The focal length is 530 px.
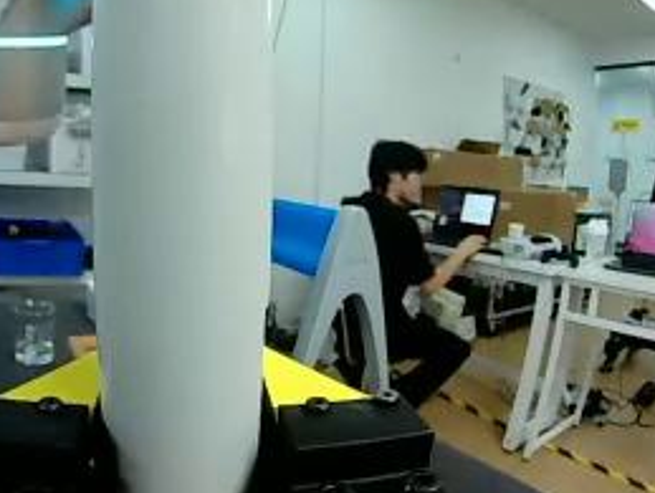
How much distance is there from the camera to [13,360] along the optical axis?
0.663 m

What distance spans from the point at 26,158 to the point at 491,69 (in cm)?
372.3

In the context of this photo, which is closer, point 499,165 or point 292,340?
point 292,340

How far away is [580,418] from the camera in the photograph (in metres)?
2.207

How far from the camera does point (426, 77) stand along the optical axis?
379.3 centimetres

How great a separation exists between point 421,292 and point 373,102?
6.077 feet

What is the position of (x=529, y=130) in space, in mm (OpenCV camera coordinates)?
(1935, -986, 4676)

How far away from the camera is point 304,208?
0.545m

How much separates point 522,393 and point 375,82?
2338 mm

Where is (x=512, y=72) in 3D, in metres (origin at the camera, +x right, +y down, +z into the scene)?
(1.728, -1.461, 4.439)

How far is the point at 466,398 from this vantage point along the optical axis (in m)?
2.503

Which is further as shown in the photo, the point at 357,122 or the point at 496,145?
the point at 496,145

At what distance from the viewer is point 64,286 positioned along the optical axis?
2.362m

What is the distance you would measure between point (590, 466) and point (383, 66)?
2.799m

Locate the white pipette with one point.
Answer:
[178, 150]

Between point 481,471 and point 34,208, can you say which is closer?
point 481,471

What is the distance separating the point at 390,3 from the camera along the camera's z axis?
3.510 meters

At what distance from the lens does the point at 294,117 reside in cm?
317.9
